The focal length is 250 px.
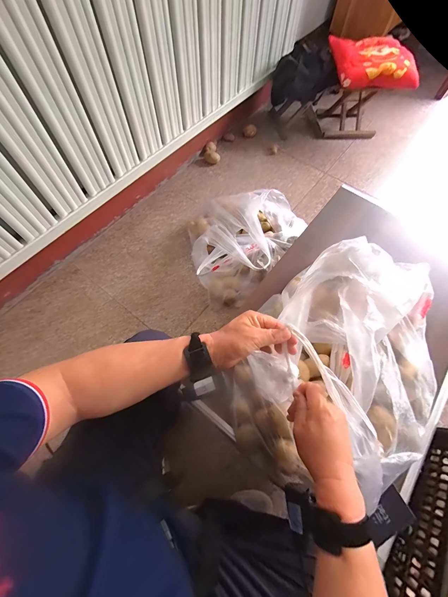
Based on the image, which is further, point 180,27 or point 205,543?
point 180,27

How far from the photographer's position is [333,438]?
0.33 metres

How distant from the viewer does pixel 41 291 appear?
101.5 centimetres

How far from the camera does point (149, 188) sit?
1185mm

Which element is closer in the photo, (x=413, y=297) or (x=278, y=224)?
(x=413, y=297)

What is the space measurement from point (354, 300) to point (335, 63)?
141.3 centimetres

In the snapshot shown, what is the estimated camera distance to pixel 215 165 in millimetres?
1311

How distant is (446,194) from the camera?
1480mm

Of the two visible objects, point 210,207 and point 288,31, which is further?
point 288,31

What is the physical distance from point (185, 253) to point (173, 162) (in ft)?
1.61

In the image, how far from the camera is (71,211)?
88.4 cm

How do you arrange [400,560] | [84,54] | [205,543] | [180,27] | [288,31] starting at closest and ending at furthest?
[205,543]
[400,560]
[84,54]
[180,27]
[288,31]

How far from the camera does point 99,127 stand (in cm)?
82.8

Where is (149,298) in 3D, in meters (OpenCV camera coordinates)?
(-0.298, -0.001, 1.009)

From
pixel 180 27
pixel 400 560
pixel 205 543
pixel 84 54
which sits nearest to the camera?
pixel 205 543

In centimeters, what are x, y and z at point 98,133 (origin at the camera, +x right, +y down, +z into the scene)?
(-41.6, -55.1, 83.8)

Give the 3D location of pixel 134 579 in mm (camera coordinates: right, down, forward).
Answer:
(-90, 282, 252)

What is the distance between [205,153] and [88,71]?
25.75 inches

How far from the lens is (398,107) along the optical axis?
62.31 inches

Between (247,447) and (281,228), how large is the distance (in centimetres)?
81.0

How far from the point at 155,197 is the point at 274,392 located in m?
1.08

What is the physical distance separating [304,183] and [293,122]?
1.417 ft

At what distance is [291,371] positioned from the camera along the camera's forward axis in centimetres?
41.7
